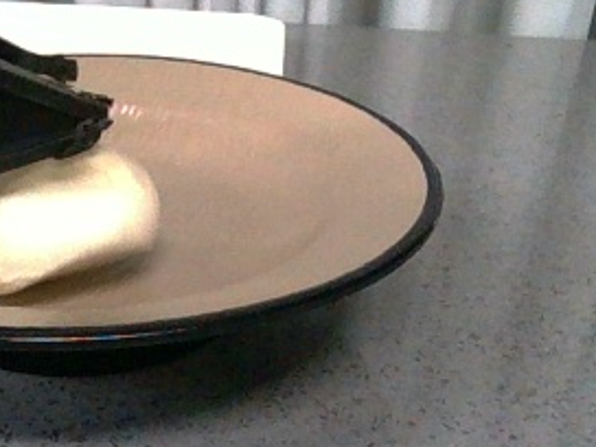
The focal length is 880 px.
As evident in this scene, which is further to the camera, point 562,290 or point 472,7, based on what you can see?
point 472,7

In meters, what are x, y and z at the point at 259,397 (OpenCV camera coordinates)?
(-0.011, 0.049, 0.242)

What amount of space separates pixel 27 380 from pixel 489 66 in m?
0.455

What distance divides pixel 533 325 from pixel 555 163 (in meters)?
0.170

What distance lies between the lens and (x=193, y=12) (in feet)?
2.103

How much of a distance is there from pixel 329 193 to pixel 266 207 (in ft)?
0.084

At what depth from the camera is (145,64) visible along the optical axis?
1.169 ft

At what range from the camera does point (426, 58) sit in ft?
2.064

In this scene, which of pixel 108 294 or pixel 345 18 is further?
pixel 345 18

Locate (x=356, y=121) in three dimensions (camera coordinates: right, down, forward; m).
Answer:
(0.019, -0.035, 0.318)

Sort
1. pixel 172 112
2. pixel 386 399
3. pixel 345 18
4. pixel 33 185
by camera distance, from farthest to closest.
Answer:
1. pixel 345 18
2. pixel 172 112
3. pixel 386 399
4. pixel 33 185

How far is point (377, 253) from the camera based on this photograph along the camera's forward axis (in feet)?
0.730

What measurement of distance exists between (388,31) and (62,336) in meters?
0.565

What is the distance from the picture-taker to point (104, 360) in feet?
0.796

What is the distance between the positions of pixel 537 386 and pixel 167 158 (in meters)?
0.157

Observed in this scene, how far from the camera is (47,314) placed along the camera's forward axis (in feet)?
0.613

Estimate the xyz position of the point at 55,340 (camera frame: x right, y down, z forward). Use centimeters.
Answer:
(-5.0, 2.4, 17.5)

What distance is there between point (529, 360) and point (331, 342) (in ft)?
0.196

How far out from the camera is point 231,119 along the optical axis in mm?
339

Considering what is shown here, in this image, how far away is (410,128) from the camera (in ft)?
1.581

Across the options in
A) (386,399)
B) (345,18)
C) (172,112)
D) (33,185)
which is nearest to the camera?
(33,185)

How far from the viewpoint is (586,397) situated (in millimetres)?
259

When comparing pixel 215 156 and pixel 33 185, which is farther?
pixel 215 156
